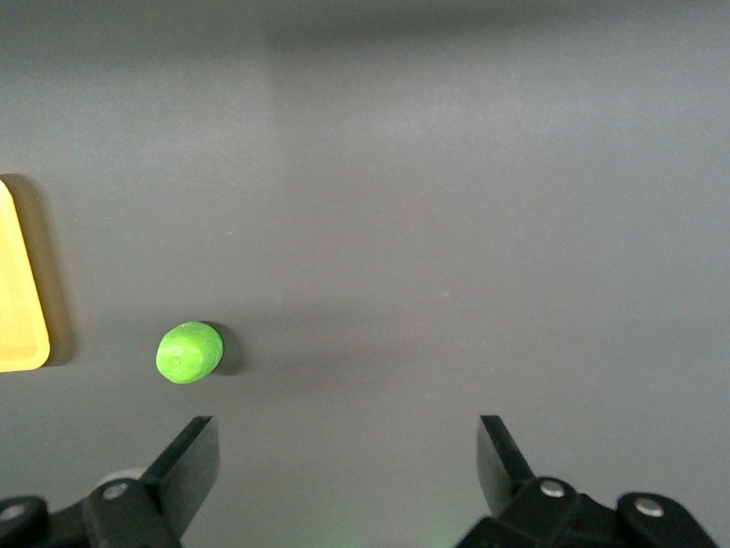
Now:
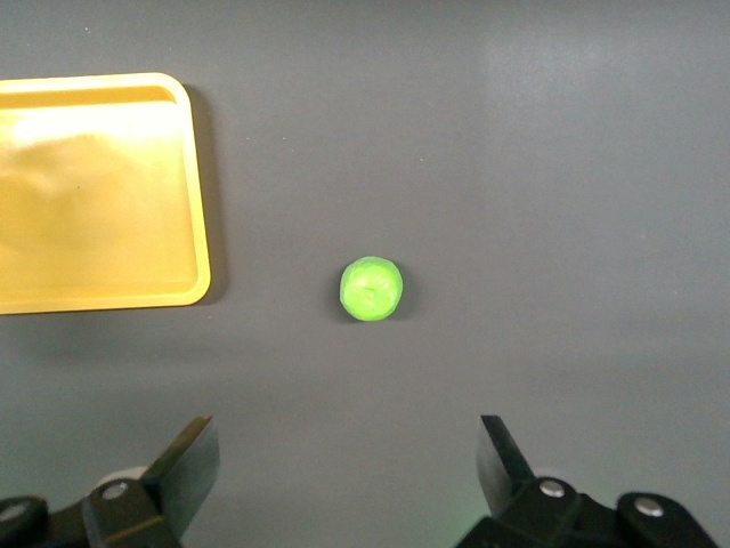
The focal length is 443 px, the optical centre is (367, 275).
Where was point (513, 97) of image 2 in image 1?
[308, 172]
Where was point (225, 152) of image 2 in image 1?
[56, 232]
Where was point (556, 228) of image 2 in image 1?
[362, 289]
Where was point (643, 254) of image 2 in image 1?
[449, 308]
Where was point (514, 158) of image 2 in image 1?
[315, 226]
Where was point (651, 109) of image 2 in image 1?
[439, 176]
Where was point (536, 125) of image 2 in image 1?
[332, 195]
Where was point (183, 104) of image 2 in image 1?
[3, 197]
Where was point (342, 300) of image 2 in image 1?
[157, 366]
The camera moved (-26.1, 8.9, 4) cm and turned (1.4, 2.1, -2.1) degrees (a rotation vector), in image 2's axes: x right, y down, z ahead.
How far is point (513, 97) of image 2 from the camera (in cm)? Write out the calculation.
Match in image 1: (308, 172)
Lens distortion: small
With the camera's turn undone = (308, 172) rotated by (-1.4, -2.1, 2.1) degrees = (295, 180)
Parallax in x = 295 - 513 = -218 px
Pixels from centre = 295 - 367 = -72 px
Depth = (focal length * move right - pixels from centre * move ahead) / parallax = (443 * (-26.1) - (-72) * 4) / (-218) = (-11562.3 - (-288)) / (-218) = -11274.3 / (-218) = 51.7 cm
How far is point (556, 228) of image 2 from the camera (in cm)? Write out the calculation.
Match in image 1: (362, 289)
Lens distortion: small
With the camera's turn undone = (362, 289) rotated by (-1.4, -2.1, 2.1) degrees = (345, 299)
Parallax in x = 345 - 556 = -211 px
Pixels from centre = 345 - 367 = -22 px
Depth = (focal length * move right - pixels from centre * move ahead) / parallax = (443 * (-26.1) - (-22) * 4) / (-211) = (-11562.3 - (-88)) / (-211) = -11474.3 / (-211) = 54.4 cm
